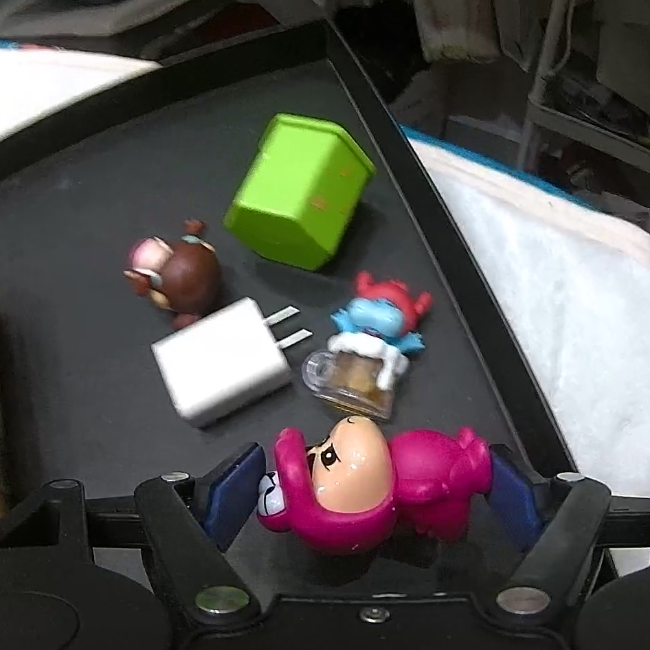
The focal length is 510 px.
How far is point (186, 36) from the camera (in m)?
0.509
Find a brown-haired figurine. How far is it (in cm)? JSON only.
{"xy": [181, 277], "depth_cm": 19.4}
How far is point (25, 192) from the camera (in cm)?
25.3
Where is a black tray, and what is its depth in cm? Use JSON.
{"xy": [48, 211], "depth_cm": 24.5}
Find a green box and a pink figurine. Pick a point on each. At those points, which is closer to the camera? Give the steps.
Green box: pixel (292, 209), depth ≈ 18.5 cm
Pink figurine: pixel (342, 494), depth ≈ 11.7 cm
Compare the depths: 11.7 < 18.5
Closer to the camera: pink figurine
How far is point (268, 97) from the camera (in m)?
0.273
